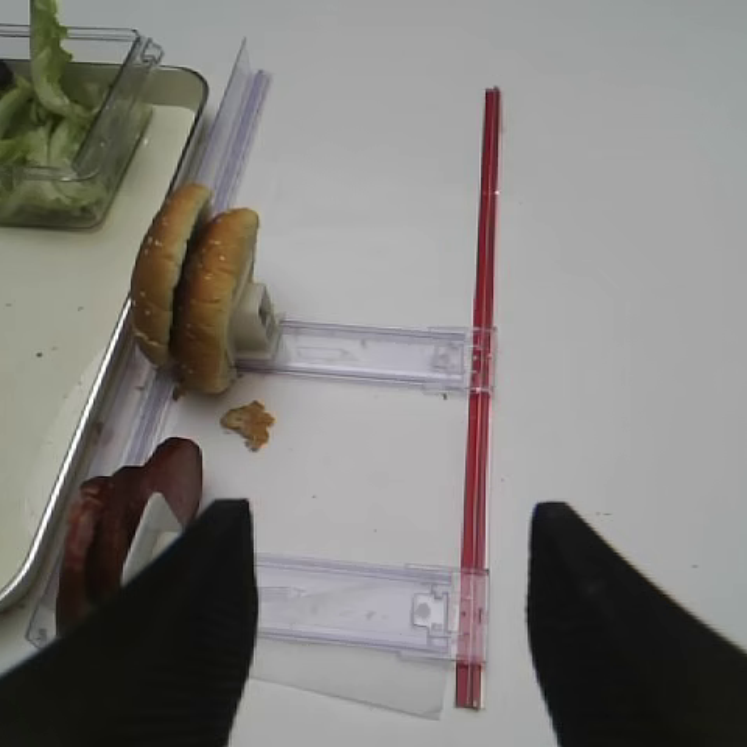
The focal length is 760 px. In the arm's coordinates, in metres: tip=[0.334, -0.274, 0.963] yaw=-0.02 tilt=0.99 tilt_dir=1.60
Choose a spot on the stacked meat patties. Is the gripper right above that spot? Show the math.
Stacked meat patties: pixel (125, 522)
Going straight down, the gripper lands: below the picture
Offset right in the picture ≈ -0.105 m
Offset up in the picture ≈ 0.067 m
Picture right, in the arm's axes = (cos(yaw), sin(yaw)) = (cos(-0.02), sin(-0.02)) = (1.000, -0.020)
Picture up, in the arm's axes = (-sin(yaw), cos(yaw)) = (0.020, 1.000)
Move = offset right × picture right + offset up × picture up = -0.105 × (1.000, -0.020) + 0.067 × (0.020, 1.000) = (-0.104, 0.069) m
Target = tip + move = (0.334, -0.274) + (-0.104, 0.069) = (0.230, -0.205) m
Length of the move = √((-0.104)² + 0.069²) = 0.125 m
Lined up (within 0.02 m)? 0.125 ≥ 0.02, so no
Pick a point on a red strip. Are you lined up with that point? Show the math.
Red strip: pixel (483, 389)
Going straight down, the gripper lands: below the picture
Offset right in the picture ≈ 0.033 m
Offset up in the picture ≈ 0.159 m
Picture right, in the arm's axes = (cos(yaw), sin(yaw)) = (cos(-0.02), sin(-0.02)) = (1.000, -0.020)
Picture up, in the arm's axes = (-sin(yaw), cos(yaw)) = (0.020, 1.000)
Move = offset right × picture right + offset up × picture up = 0.033 × (1.000, -0.020) + 0.159 × (0.020, 1.000) = (0.036, 0.158) m
Target = tip + move = (0.334, -0.274) + (0.036, 0.158) = (0.370, -0.116) m
Length of the move = √(0.036² + 0.158²) = 0.162 m
Lined up (within 0.02 m)? 0.162 ≥ 0.02, so no
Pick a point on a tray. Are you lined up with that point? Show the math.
Tray: pixel (47, 312)
Going straight down, the gripper lands: below the picture
Offset right in the picture ≈ -0.195 m
Offset up in the picture ≈ 0.208 m
Picture right, in the arm's axes = (cos(yaw), sin(yaw)) = (cos(-0.02), sin(-0.02)) = (1.000, -0.020)
Picture up, in the arm's axes = (-sin(yaw), cos(yaw)) = (0.020, 1.000)
Move = offset right × picture right + offset up × picture up = -0.195 × (1.000, -0.020) + 0.208 × (0.020, 1.000) = (-0.191, 0.212) m
Target = tip + move = (0.334, -0.274) + (-0.191, 0.212) = (0.143, -0.062) m
Length of the move = √((-0.191)² + 0.212²) = 0.285 m
Lined up (within 0.02 m)? 0.285 ≥ 0.02, so no
